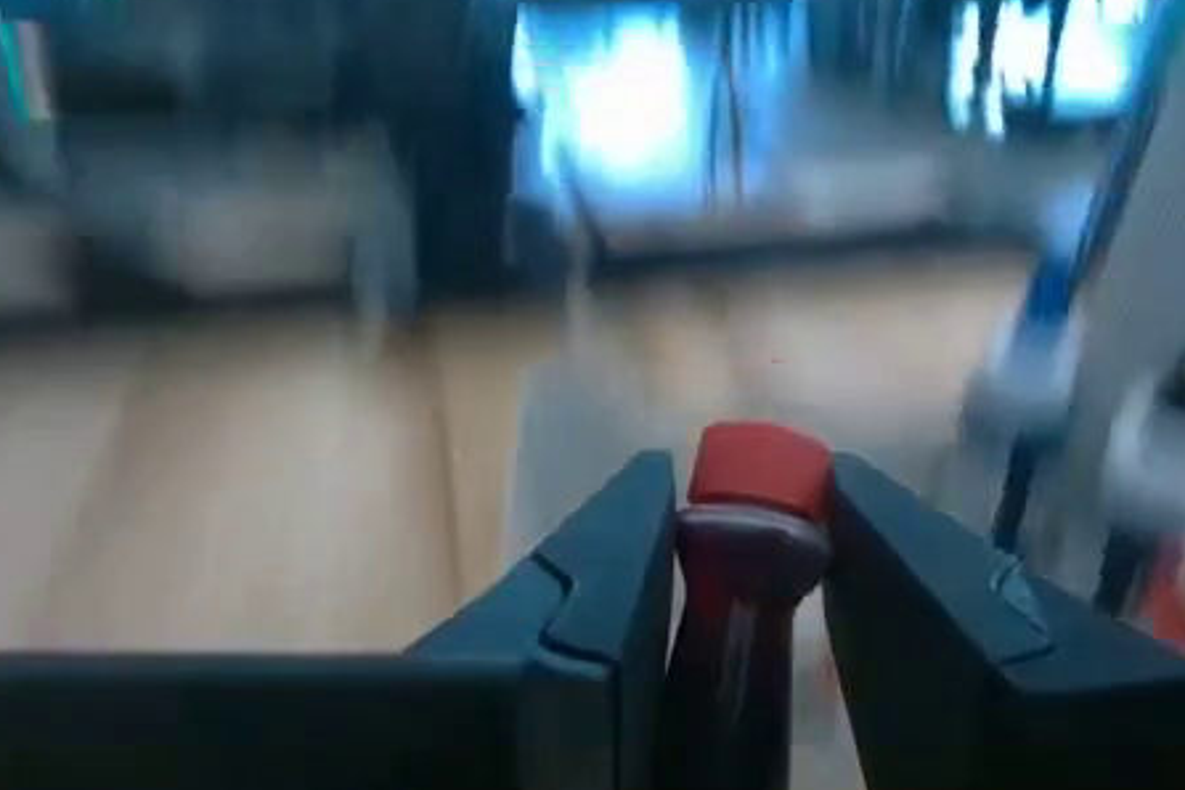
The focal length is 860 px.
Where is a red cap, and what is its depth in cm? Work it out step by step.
Pixel: (767, 465)
Edges: (699, 458), (830, 478)
Apparent size = √((830 - 699)² + (478 - 458)²) = 133 px
Actual size ≈ 1.5 cm
Depth = focal length · actual size / apparent size = 860 · 1.5 / 133 = 9.7 cm
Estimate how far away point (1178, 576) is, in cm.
20.4
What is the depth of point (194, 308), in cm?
43.7
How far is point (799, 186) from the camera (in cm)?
58.4
